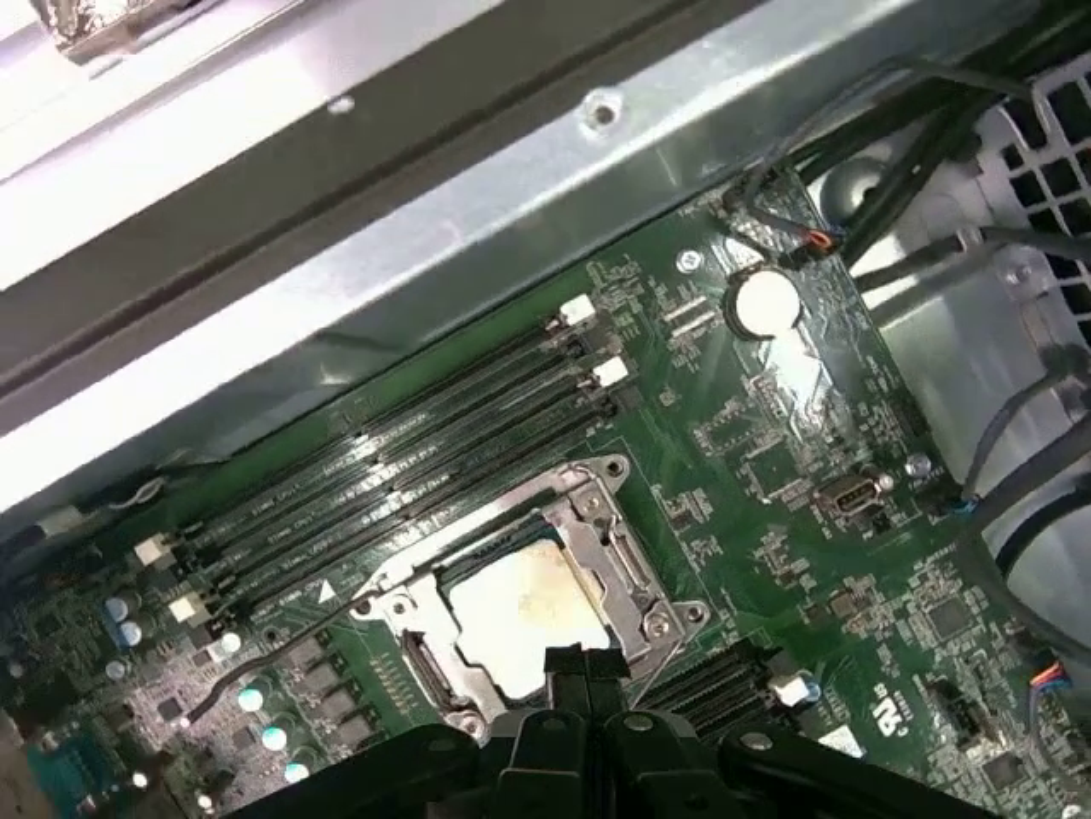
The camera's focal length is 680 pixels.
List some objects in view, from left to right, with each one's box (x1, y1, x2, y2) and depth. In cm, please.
- green motherboard: [3, 189, 1084, 819], 22.2 cm
- black cable: [186, 595, 370, 725], 22.1 cm
- black ram slot: [191, 328, 549, 548], 22.0 cm
- black ram slot: [218, 380, 578, 577], 22.1 cm
- metal cpu socket: [353, 456, 707, 735], 21.7 cm
- black ram slot: [641, 642, 794, 742], 22.4 cm
- black cable: [854, 235, 963, 292], 23.4 cm
- black cable: [955, 416, 1091, 664], 21.5 cm
- black cable: [980, 225, 1091, 264], 21.1 cm
- black cable: [996, 488, 1091, 580], 22.9 cm
- black cable: [1026, 684, 1086, 795], 22.9 cm

